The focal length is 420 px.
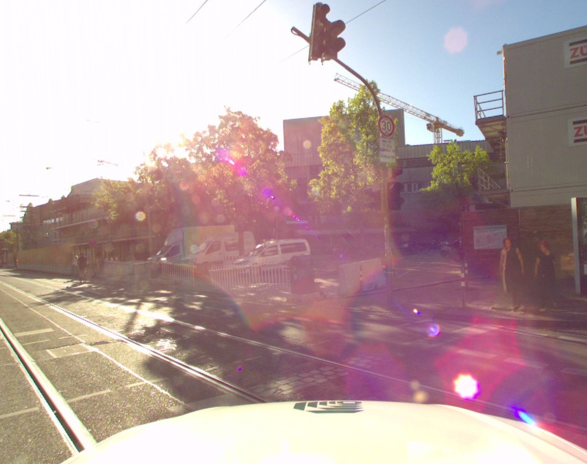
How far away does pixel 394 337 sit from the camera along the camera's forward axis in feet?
22.3

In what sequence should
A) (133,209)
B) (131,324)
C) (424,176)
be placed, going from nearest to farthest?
(131,324)
(133,209)
(424,176)

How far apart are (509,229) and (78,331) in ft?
44.4

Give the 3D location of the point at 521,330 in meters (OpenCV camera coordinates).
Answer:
(3.93, 1.68, 6.83)

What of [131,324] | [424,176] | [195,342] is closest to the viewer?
[195,342]

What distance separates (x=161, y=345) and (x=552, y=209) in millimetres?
12937

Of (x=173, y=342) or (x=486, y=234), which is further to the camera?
(x=486, y=234)

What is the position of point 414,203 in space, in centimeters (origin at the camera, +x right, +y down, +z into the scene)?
(1835, -419, 6147)

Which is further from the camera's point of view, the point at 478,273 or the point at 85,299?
the point at 85,299

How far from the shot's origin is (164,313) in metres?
11.1

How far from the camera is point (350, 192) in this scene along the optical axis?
120 feet

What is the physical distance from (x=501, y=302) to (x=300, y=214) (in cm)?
5735

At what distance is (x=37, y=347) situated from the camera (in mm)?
7813

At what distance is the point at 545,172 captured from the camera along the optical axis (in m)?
14.8

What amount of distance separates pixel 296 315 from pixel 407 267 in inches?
508

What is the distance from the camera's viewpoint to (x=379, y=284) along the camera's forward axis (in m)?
14.2

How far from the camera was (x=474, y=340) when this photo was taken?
6272 mm

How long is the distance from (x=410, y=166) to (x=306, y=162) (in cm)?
1611

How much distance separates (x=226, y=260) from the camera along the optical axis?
26.7 metres

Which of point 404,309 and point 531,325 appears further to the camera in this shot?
point 404,309

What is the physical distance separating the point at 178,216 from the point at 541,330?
3287cm

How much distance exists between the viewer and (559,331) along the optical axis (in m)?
6.65

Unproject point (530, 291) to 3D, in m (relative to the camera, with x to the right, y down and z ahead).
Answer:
(5.50, 1.35, 9.19)
